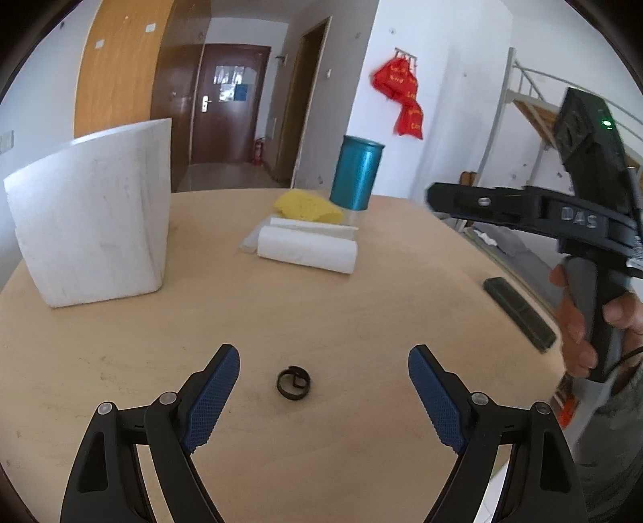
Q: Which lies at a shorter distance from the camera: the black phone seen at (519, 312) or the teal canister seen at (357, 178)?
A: The black phone, by the look of it.
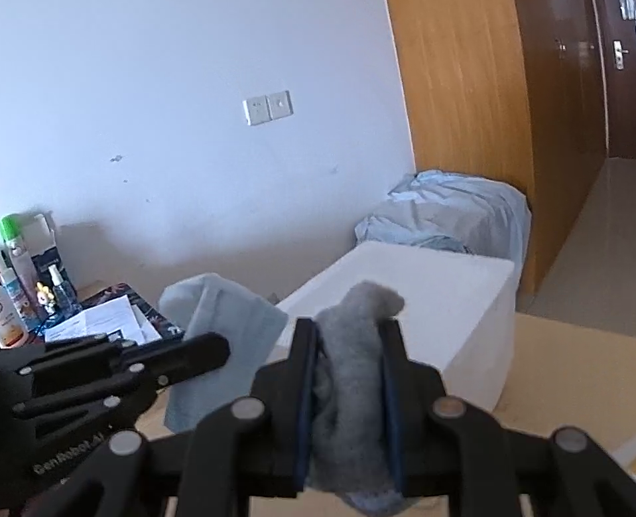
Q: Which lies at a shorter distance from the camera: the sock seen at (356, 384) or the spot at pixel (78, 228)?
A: The sock seen at (356, 384), by the look of it.
